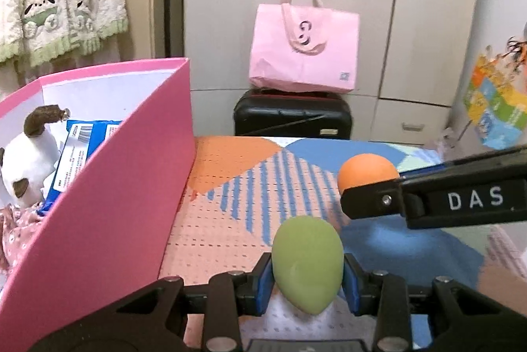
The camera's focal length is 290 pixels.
Query: Reading the picture as a north-up map, is the smooth orange egg-shaped sponge at (x=366, y=167) further north than the matte green rounded sponge at (x=307, y=249)?
Result: yes
Query: Sliding the smooth orange egg-shaped sponge at (x=366, y=167) straight sideways out of the frame, which way is the shorter trip, left or right?
Result: right
Query: Which side of centre would the smooth orange egg-shaped sponge at (x=366, y=167) appear on in a copy of this photo wrongly mirrored left-to-right twice, left or right?
Result: right
